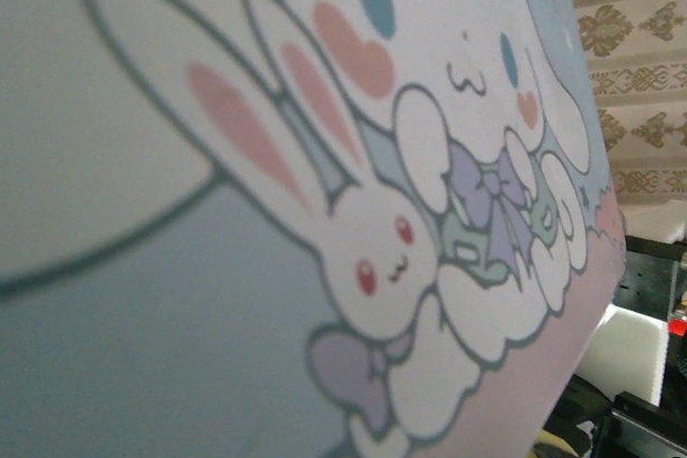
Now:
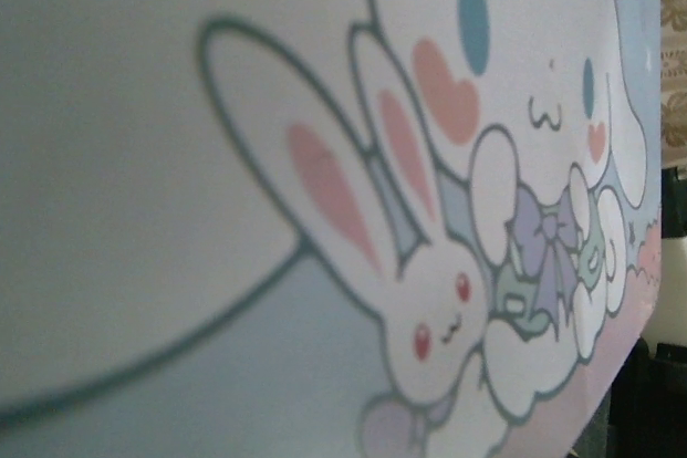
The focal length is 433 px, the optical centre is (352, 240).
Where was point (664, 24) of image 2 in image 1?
[587, 49]
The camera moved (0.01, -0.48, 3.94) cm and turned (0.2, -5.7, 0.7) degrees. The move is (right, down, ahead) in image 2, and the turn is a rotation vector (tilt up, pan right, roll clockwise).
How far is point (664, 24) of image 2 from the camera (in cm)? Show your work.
Same point in image 1: (587, 49)
Lens distortion: small
Without the rotation = (587, 49) rotated by (-0.2, 5.7, -0.7) degrees = (643, 36)
Parallax in x = 643 - 664 = -21 px
Pixels from centre = 643 - 352 = 291 px
Depth = (focal length · move right - pixels from centre · move ahead) / parallax = (433 · 0.01 - 291 · 3.94) / (-21) = (4.33 - 1146.54) / (-21) = -1142.21 / (-21) = 54.4 cm
